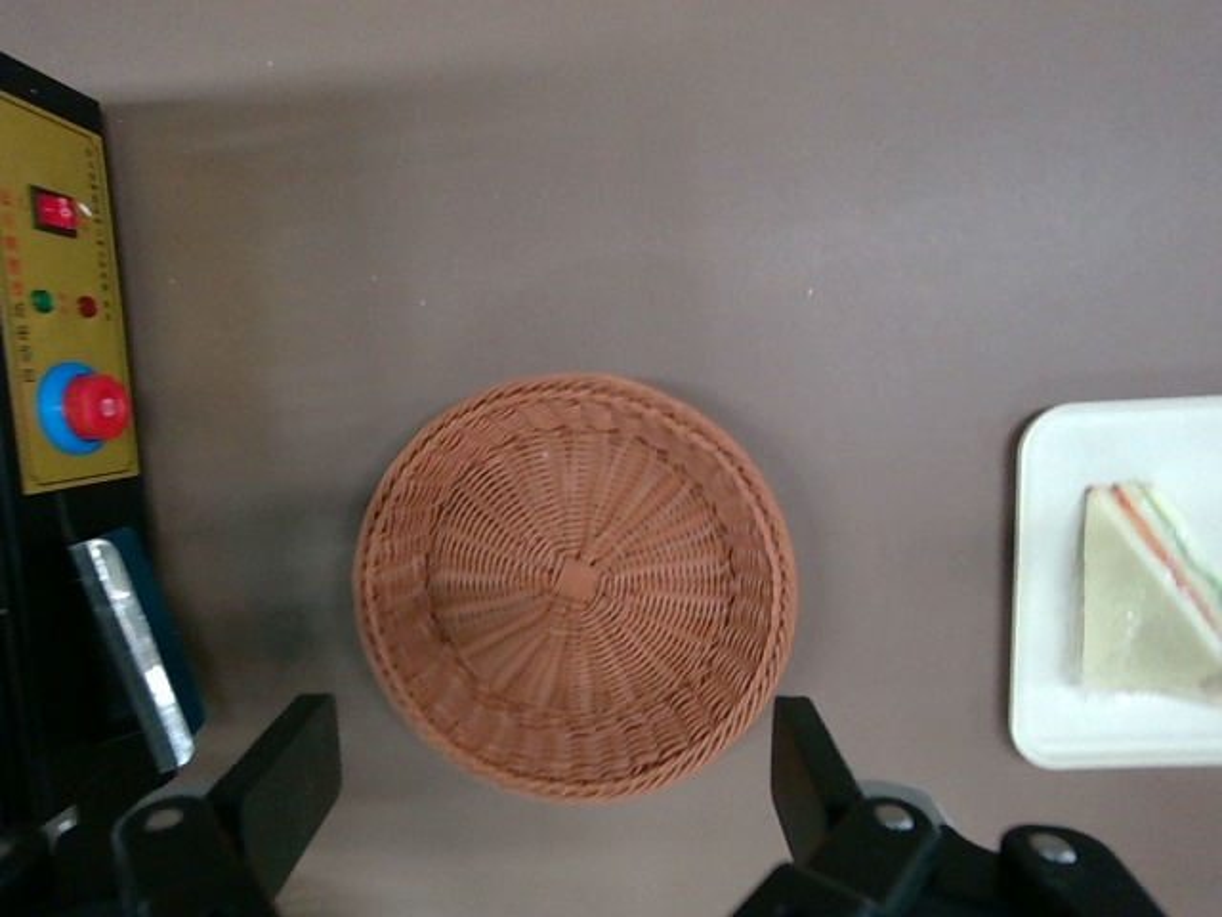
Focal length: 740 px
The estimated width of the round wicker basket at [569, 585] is 289 mm.
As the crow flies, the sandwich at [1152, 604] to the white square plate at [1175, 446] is 113 mm.
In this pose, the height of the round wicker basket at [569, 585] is 59 mm.
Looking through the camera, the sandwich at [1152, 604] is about 519 mm away.
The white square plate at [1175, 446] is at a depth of 504 mm.
